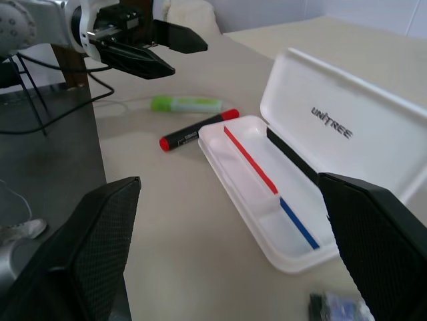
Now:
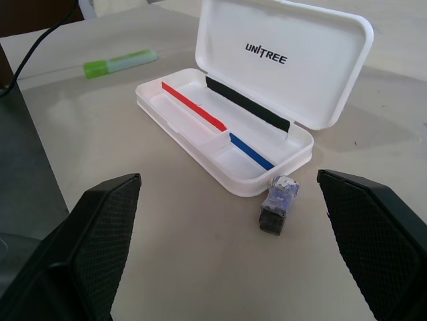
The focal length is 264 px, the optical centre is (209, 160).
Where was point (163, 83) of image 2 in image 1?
[225, 127]
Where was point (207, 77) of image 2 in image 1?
[268, 129]
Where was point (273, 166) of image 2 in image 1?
[318, 246]
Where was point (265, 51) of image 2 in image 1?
[330, 119]
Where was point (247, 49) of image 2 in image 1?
[313, 112]
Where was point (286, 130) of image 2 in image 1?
hidden
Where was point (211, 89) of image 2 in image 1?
[270, 140]
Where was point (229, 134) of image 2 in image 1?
[280, 198]
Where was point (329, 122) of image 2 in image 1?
hidden
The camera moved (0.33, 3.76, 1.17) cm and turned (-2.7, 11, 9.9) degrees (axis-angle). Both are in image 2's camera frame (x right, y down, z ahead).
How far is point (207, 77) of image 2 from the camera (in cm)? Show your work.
Same point in image 1: (268, 129)
Lens distortion: small
Corrected for the turn = (268, 129) rotated by (2.7, -11, -9.9) degrees = (210, 112)
Shift in y = 112 - 77 = 35 px
Pixels from centre = 112 - 160 = -48 px
Depth = (focal length * move down - pixels from centre * move ahead) / shift = (264 * 3.76 - (-48) * 1.17) / 35 = (992.64 - (-56.16)) / 35 = 1048.8 / 35 = 30.0 cm
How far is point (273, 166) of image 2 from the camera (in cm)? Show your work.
Same point in image 1: (318, 246)
Lens distortion: small
Corrected for the turn = (318, 246) rotated by (2.7, -11, -9.9) degrees = (273, 213)
Shift in y = 213 - 166 = 47 px
Pixels from centre = 213 - 160 = 53 px
Depth = (focal length * move down - pixels from centre * move ahead) / shift = (264 * 3.76 - 53 * 1.17) / 47 = (992.64 - 62.01) / 47 = 930.63 / 47 = 19.8 cm
